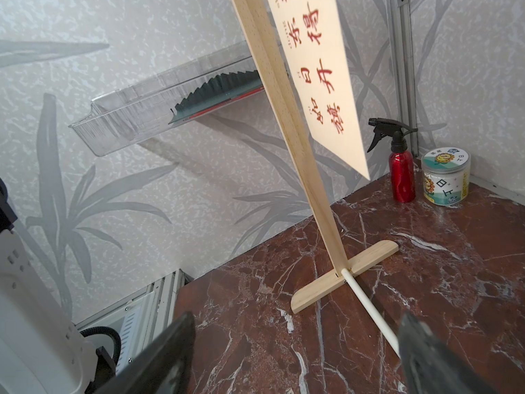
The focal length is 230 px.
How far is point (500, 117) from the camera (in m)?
0.441
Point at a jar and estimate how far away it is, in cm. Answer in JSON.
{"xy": [444, 177], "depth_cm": 45.2}
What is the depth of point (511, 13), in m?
0.360
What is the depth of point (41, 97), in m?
0.408
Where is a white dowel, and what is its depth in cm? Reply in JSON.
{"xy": [368, 306], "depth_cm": 35.8}
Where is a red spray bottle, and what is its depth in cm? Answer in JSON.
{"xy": [402, 170], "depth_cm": 49.3}
